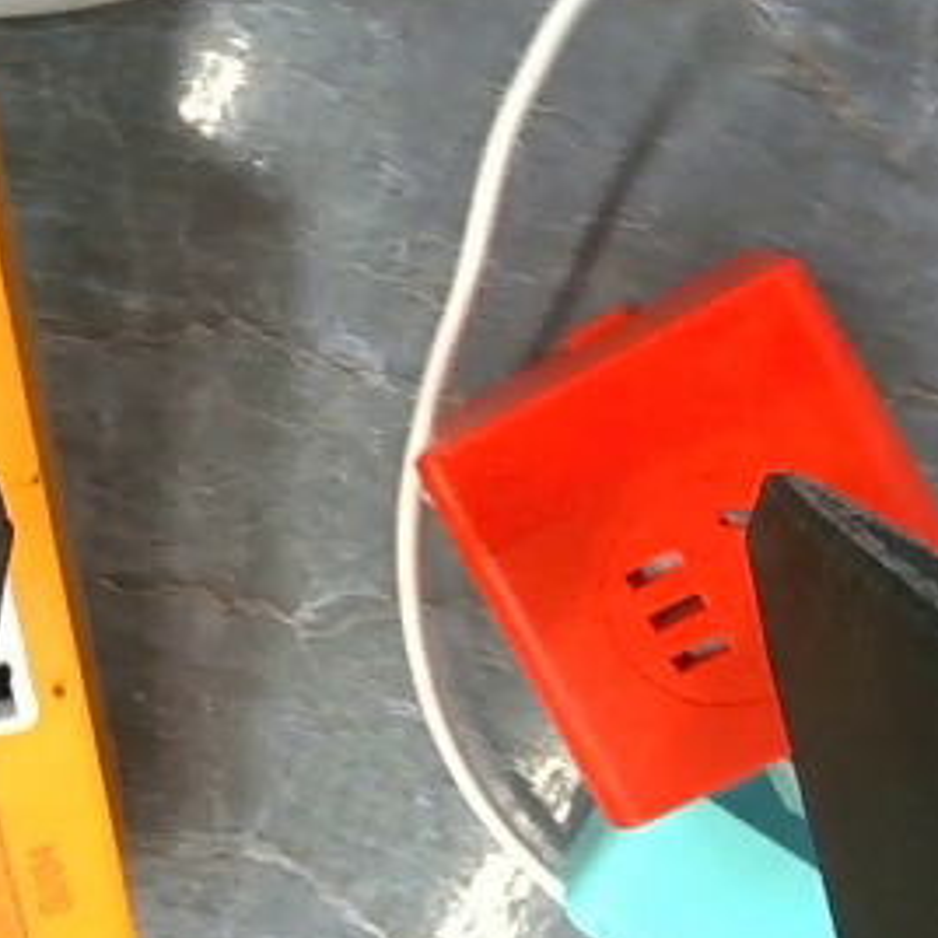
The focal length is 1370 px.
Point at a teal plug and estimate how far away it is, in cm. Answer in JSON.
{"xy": [701, 894], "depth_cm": 21.7}
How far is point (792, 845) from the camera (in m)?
0.215
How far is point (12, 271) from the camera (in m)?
0.188
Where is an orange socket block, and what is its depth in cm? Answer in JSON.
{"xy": [593, 488], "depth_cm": 18.3}
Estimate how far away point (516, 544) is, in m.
0.184
